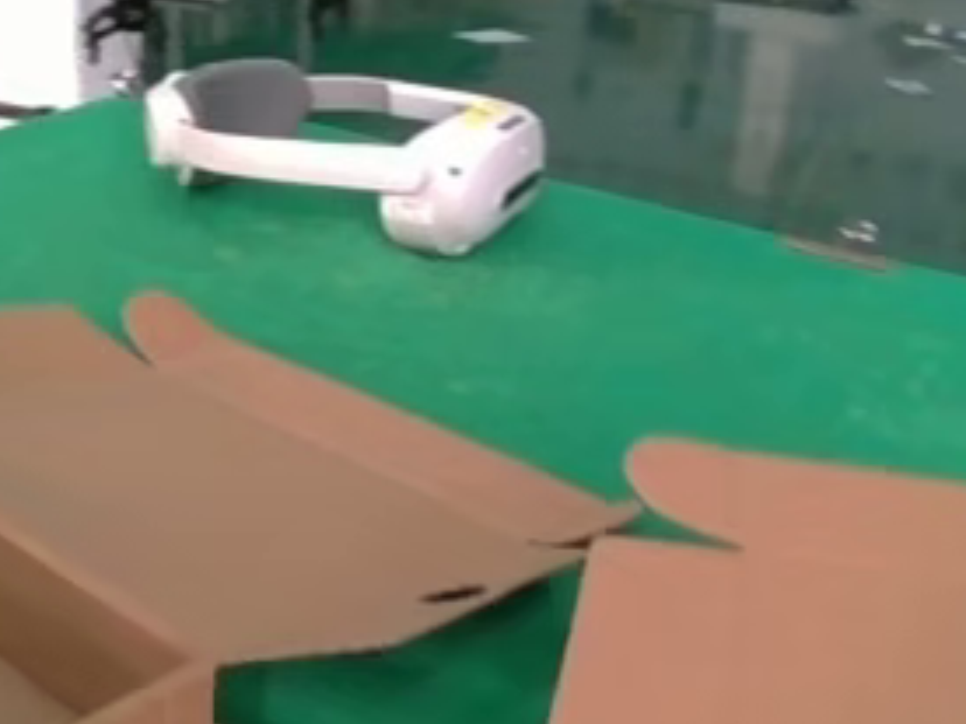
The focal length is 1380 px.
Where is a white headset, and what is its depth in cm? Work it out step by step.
Location: (463, 180)
Endpoints: (148, 120), (537, 188)
Size in the image = sqrt((537 - 148)^2 + (188 - 120)^2) = 395 px
Actual size ≈ 24.1 cm
Depth = focal length * actual size / size in the image = 1380 * 24.1 / 395 = 84.2 cm
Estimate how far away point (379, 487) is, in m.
0.56
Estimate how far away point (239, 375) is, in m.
0.65
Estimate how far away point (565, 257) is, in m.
0.82
